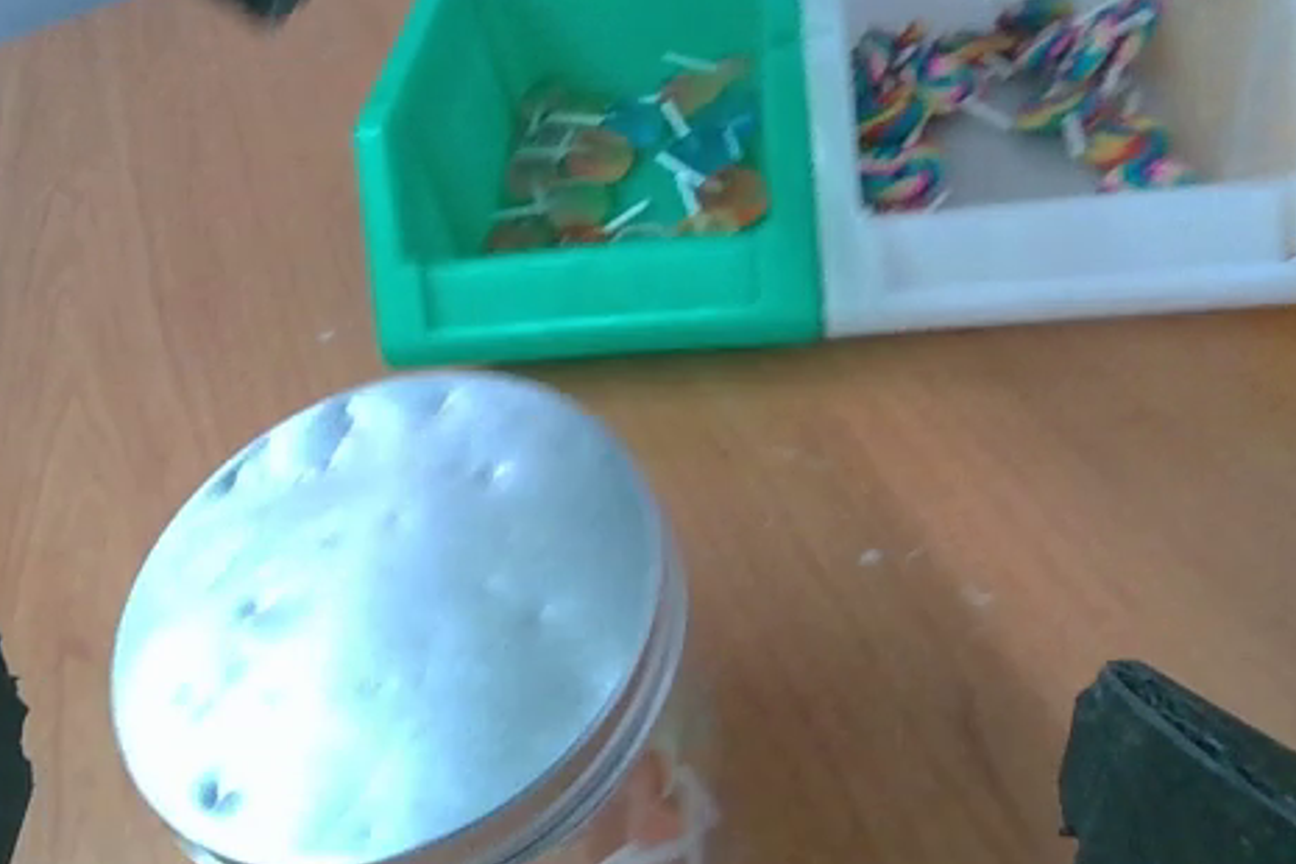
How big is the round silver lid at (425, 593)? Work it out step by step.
Physical size ≈ 8.2 cm
Opposite edges: (139, 784), (628, 458)
Size in pixels = √((628 - 139)² + (784 - 458)²) = 588 px
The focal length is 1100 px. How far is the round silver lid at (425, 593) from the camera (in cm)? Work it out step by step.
Distance = focal length · physical size / size in pixels = 1100 · 8.2 / 588 = 15.3 cm
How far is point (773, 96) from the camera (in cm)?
27.6
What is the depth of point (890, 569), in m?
0.25
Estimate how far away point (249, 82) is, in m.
0.52
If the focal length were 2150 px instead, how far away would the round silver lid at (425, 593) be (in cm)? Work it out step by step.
Distance = focal length · physical size / size in pixels = 2150 · 8.2 / 588 = 30.0 cm
